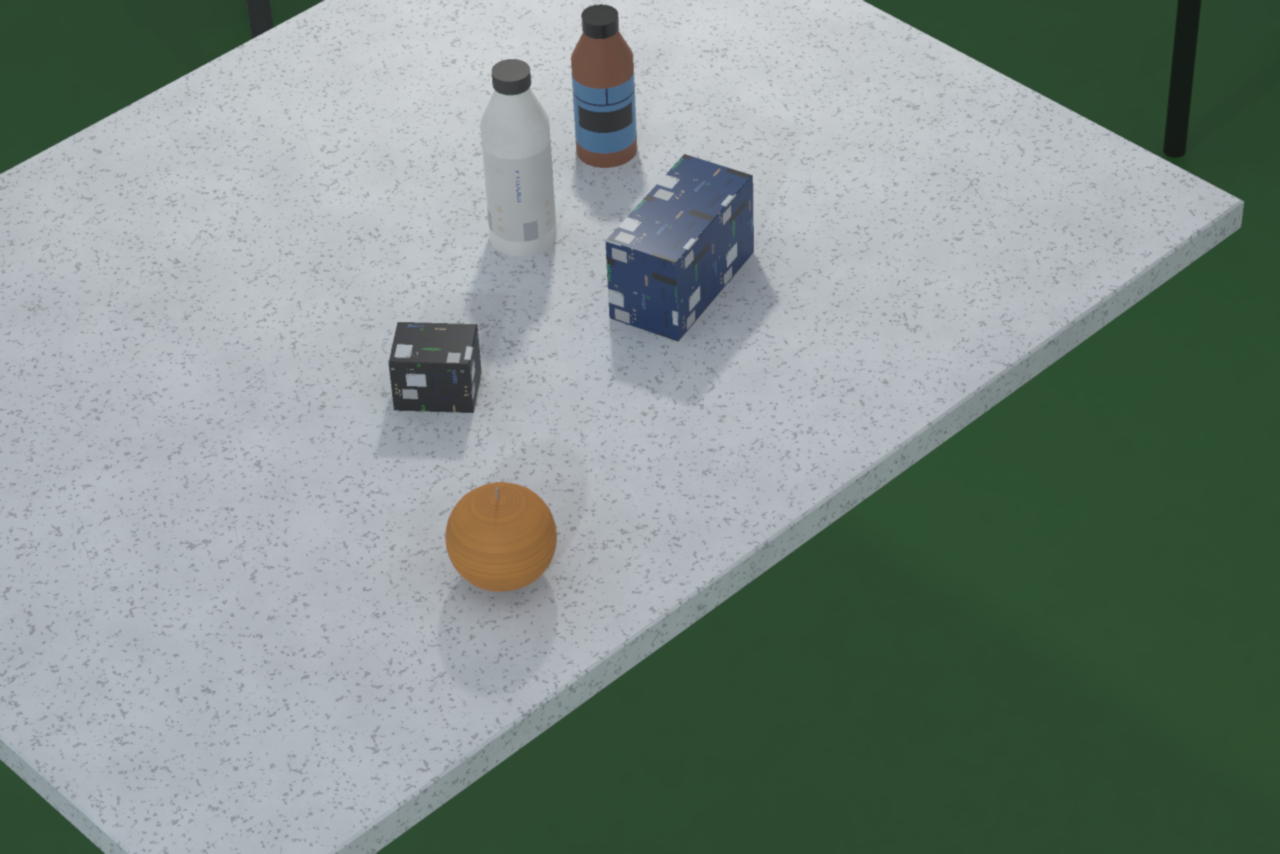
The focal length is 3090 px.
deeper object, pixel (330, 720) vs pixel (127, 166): pixel (127, 166)
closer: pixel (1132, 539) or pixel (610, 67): pixel (610, 67)
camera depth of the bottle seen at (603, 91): 2.48 m
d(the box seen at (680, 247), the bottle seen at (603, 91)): 0.21 m
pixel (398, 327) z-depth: 2.32 m
